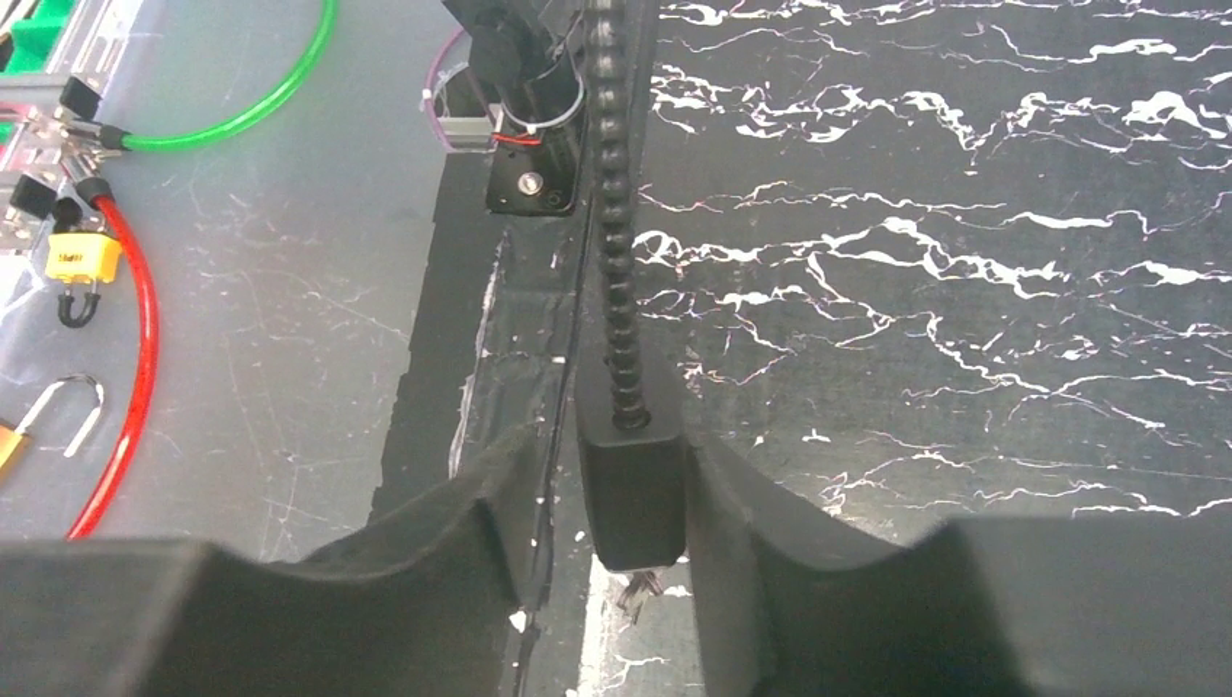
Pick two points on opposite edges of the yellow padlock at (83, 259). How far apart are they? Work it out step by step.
Physical span ≈ 4.3 cm
Edge pixels: (83, 231), (83, 283)
Apparent span = 283 - 231 = 52 px
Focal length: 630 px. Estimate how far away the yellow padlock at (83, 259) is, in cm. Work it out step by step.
Distance from the camera = focal length × physical span / apparent span = 630 × 4.3 / 52 = 52.1 cm
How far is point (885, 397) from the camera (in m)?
0.393
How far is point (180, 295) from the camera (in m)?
0.510
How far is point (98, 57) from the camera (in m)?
0.623
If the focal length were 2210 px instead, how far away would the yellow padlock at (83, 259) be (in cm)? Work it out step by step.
Distance from the camera = focal length × physical span / apparent span = 2210 × 4.3 / 52 = 182.8 cm
